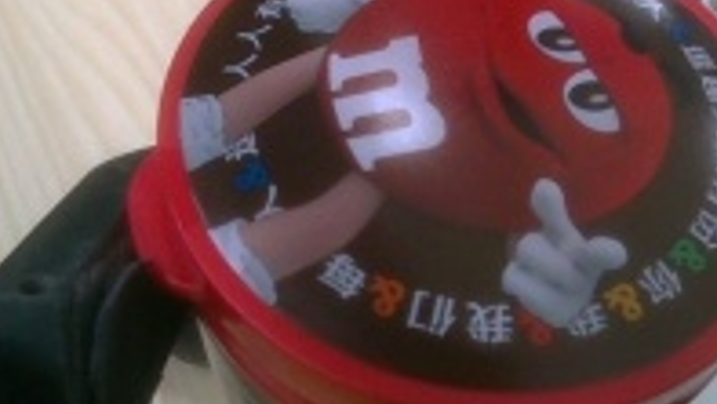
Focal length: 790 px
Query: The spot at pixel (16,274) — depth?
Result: about 6.8 centimetres
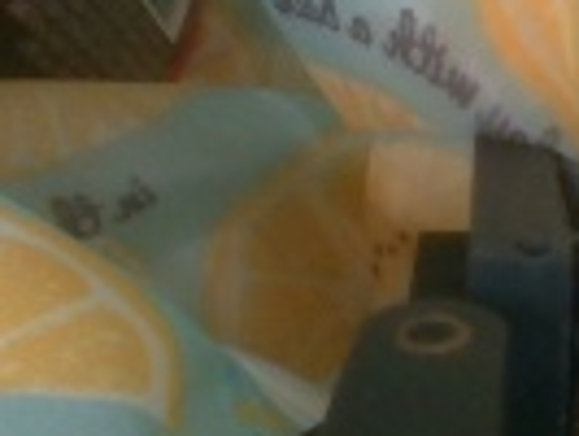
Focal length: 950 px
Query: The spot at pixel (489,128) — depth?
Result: about 9.4 centimetres
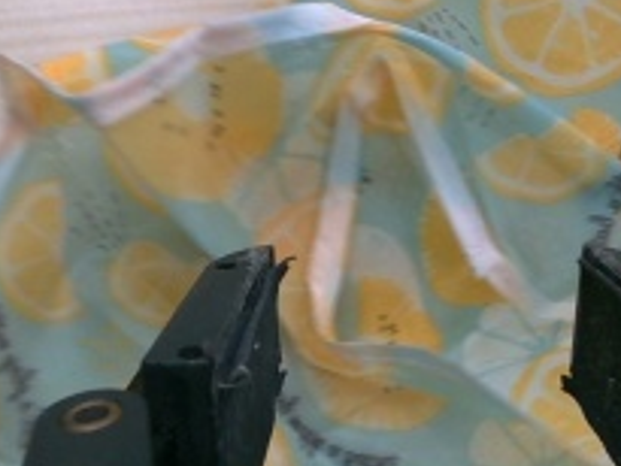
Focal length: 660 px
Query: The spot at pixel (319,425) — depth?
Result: about 15.4 centimetres
